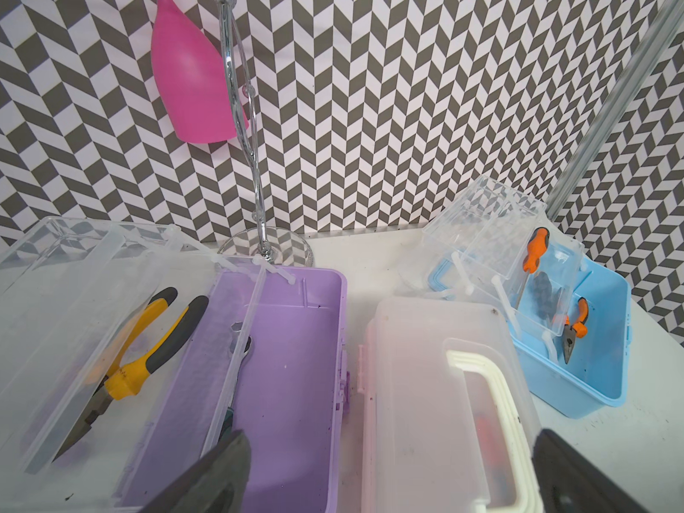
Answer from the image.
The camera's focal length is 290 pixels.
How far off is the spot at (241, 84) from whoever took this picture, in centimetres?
39.9 cm
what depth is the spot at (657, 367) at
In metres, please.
0.421 m
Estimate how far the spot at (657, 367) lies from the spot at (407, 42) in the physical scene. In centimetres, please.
63.3 cm
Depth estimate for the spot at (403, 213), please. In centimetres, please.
62.1 cm
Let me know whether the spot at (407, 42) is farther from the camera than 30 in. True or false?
False
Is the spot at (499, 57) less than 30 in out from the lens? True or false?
True
